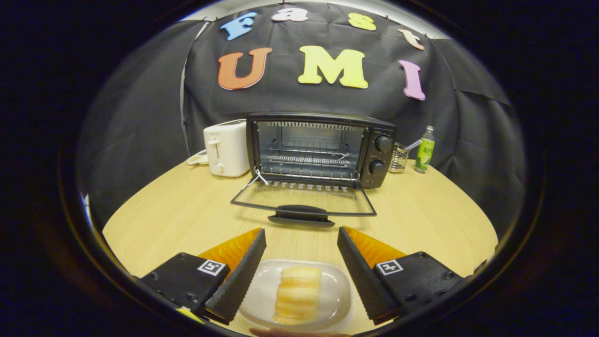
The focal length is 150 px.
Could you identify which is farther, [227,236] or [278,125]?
[278,125]

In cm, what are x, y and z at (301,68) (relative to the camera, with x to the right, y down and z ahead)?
(-0.9, -57.7, 55.8)

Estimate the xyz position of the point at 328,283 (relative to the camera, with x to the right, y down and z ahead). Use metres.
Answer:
(0.033, 0.163, 0.148)

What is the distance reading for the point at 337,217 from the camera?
278 millimetres

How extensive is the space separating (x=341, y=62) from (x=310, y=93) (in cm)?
27.0

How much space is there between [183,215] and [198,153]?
16.12 inches

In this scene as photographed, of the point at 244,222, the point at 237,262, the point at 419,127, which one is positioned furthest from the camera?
the point at 419,127

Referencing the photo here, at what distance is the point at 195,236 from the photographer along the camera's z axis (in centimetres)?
19.9

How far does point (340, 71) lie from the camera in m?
0.553

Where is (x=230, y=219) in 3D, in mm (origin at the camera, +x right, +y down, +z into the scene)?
(-137, 97, 255)

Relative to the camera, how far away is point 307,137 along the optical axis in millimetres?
513

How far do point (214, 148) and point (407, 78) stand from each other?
0.957m

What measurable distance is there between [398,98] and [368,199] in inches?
25.88

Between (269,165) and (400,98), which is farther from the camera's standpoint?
(400,98)

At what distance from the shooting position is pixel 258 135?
0.318 meters

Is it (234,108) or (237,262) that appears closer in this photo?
(237,262)

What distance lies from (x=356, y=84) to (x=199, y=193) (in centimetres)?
78.5

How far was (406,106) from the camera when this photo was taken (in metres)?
0.583

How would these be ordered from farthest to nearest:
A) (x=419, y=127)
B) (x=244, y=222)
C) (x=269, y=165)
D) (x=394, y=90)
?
(x=419, y=127)
(x=394, y=90)
(x=269, y=165)
(x=244, y=222)

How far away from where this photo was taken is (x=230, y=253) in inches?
3.51

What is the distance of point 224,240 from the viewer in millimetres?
206

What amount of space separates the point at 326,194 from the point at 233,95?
700 mm

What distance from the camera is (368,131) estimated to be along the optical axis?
28.5 cm
